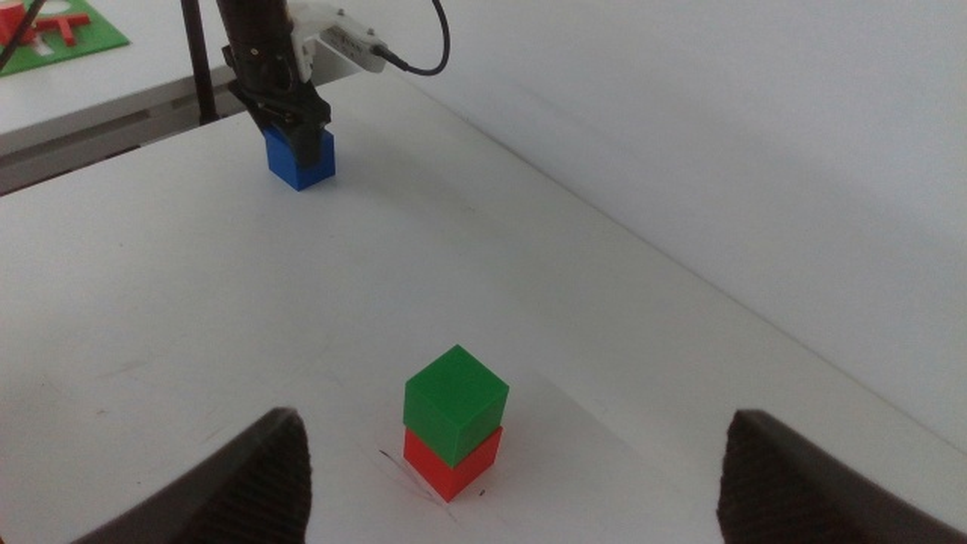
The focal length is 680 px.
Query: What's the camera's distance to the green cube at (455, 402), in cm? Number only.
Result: 43.7
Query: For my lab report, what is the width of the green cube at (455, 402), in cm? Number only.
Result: 6.4
